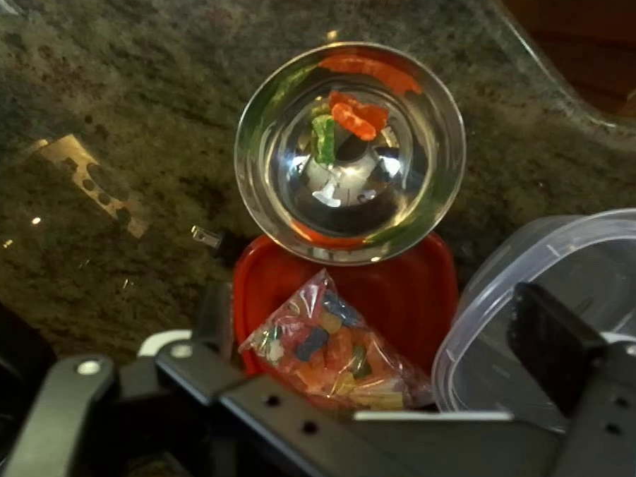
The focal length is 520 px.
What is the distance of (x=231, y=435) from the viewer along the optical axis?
9.1cm

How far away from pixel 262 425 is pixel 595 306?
0.35 meters

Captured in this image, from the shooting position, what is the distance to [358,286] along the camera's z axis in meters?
0.36

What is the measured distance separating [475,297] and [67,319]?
0.31m

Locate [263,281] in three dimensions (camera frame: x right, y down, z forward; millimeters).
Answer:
(-39, 31, 362)

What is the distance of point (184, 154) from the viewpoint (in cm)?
34.0

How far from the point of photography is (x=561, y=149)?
1.095 ft

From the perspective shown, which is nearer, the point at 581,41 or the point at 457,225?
the point at 457,225

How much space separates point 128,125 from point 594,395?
12.23 inches

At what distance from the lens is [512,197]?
347 millimetres

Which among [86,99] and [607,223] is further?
[86,99]

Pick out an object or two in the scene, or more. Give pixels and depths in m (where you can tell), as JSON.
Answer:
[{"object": "red lid", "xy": [425, 293], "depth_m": 0.364}, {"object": "clear candy bag", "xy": [337, 336]}, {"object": "silver bowl", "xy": [350, 216], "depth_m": 0.296}, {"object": "green gummy", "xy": [322, 140]}]

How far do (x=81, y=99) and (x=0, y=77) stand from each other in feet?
0.18

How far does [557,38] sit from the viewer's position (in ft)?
2.11

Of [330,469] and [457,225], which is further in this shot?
[457,225]

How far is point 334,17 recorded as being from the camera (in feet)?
1.00

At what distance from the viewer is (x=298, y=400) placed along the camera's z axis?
0.299ft

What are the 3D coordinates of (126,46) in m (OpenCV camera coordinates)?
(-0.119, -0.119, 0.313)
